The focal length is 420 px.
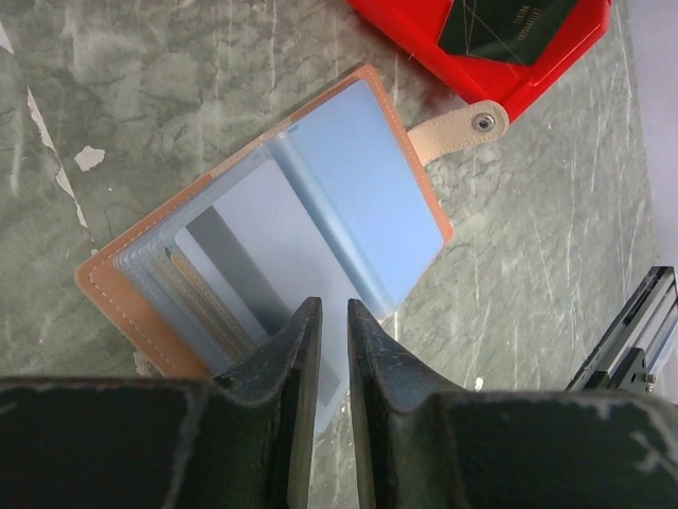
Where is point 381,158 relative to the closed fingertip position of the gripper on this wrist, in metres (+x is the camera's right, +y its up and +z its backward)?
(0.019, 0.065, -0.045)

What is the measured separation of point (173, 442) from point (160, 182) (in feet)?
0.421

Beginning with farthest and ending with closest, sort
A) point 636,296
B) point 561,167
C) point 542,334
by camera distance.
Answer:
point 636,296 → point 561,167 → point 542,334

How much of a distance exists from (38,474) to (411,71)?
0.785ft

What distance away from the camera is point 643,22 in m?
0.486

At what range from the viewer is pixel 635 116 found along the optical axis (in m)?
0.481

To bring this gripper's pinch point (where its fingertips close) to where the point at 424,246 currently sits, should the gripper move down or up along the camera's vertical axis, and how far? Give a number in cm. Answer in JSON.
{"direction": "up", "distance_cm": 2.4}

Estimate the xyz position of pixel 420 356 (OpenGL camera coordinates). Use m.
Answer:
(0.045, -0.055, -0.229)

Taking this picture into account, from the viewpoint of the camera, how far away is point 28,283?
0.392 ft

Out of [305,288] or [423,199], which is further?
[423,199]

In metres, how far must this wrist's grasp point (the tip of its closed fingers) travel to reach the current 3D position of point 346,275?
0.034

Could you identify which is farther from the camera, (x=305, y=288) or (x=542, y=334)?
(x=542, y=334)

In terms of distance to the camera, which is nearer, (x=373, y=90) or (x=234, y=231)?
(x=234, y=231)

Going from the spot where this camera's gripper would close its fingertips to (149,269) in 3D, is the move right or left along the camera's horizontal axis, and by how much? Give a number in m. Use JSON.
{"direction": "left", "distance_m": 0.057}

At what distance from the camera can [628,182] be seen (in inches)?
18.22

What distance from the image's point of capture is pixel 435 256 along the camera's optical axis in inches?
8.65

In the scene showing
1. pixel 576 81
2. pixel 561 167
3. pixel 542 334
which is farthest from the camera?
pixel 576 81

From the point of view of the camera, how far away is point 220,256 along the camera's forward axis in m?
0.137

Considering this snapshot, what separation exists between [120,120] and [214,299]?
0.067 meters

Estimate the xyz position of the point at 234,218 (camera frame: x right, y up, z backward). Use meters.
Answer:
(-0.035, 0.013, -0.141)

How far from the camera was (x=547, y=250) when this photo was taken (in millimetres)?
329

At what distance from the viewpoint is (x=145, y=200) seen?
0.140 metres

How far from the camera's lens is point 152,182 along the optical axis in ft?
0.465

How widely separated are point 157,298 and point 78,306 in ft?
0.081

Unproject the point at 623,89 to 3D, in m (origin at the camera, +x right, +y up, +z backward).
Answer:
(0.318, 0.187, -0.457)

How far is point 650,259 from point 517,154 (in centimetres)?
34.5
